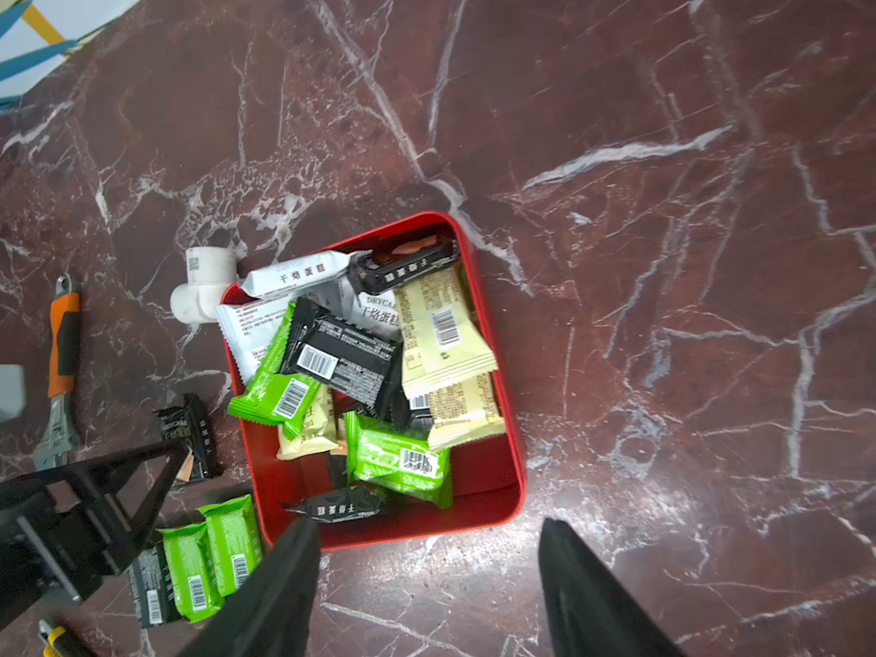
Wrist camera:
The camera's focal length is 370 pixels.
For the next grasp on the black barcode packet near [331, 351], shift left or shift right?
=> left
For the next grasp on the storage box near [485, 463], shift left or shift right?
=> right
Tell me how much farther the gripper must advance to line up with the black barcode packet near [331, 351].
=> about 16.0 cm
